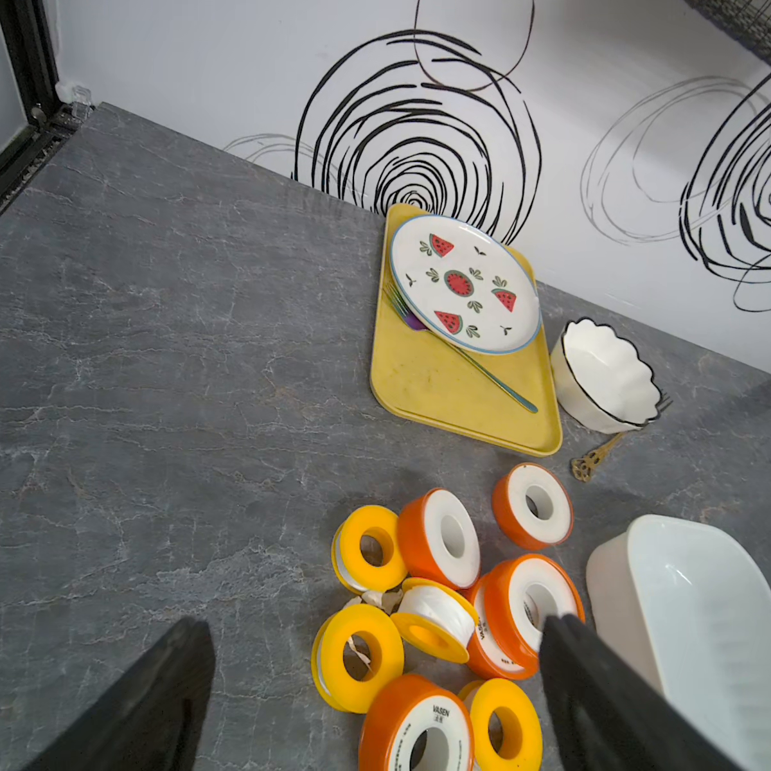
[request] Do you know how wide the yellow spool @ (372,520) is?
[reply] It measures about 5 centimeters.
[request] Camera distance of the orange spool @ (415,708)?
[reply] 26 centimeters or so.
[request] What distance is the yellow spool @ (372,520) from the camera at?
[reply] About 33 centimeters from the camera.
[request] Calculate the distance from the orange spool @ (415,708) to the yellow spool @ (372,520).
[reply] Straight line: 11 centimeters.
